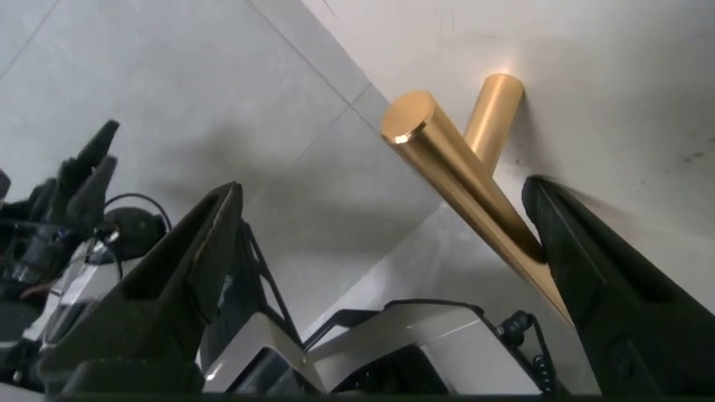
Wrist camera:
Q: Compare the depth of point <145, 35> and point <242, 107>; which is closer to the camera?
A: point <145, 35>
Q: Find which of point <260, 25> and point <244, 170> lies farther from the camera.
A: point <244, 170>
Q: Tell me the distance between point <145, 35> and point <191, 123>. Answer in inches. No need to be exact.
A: roughly 6 inches
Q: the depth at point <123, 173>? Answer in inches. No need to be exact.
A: roughly 24 inches
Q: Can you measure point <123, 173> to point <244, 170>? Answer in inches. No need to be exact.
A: roughly 8 inches
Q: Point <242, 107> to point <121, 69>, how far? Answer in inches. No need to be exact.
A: roughly 7 inches
